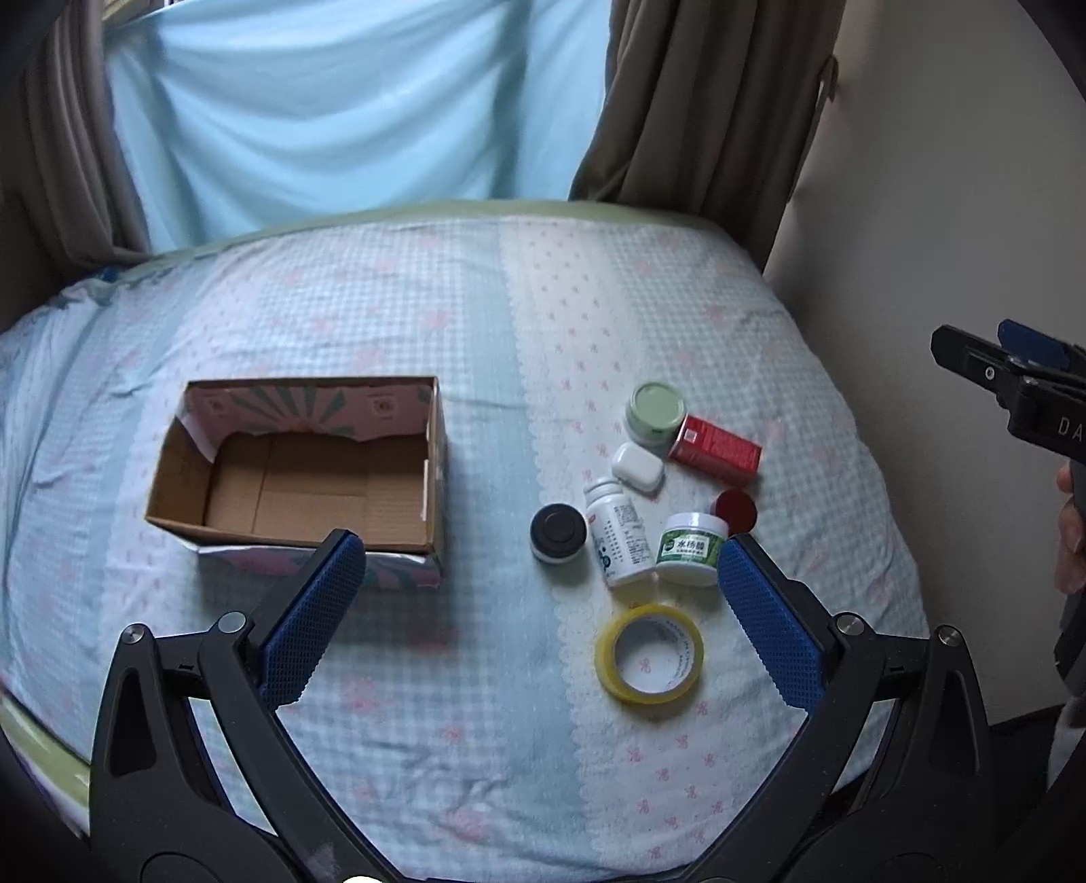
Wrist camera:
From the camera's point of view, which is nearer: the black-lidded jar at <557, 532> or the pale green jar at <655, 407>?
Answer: The black-lidded jar
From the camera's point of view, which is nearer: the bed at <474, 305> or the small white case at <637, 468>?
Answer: The small white case
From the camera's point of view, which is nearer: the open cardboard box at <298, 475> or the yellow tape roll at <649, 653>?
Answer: The yellow tape roll
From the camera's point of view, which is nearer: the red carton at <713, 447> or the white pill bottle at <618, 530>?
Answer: The white pill bottle
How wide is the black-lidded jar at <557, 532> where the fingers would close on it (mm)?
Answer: 54 millimetres
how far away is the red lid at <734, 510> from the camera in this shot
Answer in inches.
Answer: 16.0 inches
